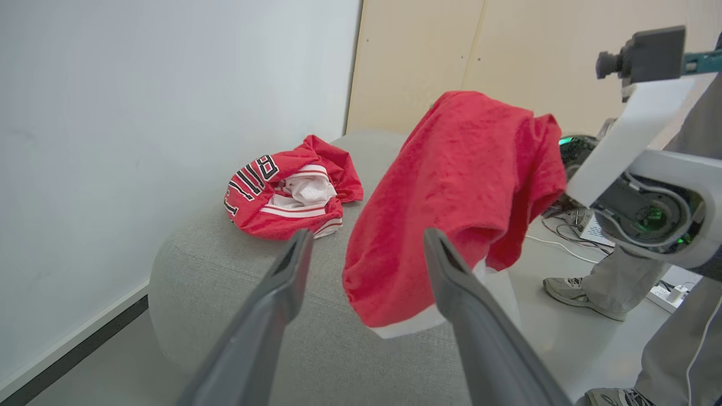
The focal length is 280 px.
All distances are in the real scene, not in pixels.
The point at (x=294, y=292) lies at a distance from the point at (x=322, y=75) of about 50 inches.
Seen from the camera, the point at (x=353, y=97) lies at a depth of 58 inches.
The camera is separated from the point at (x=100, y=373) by 19 inches.
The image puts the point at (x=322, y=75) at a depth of 46 inches.
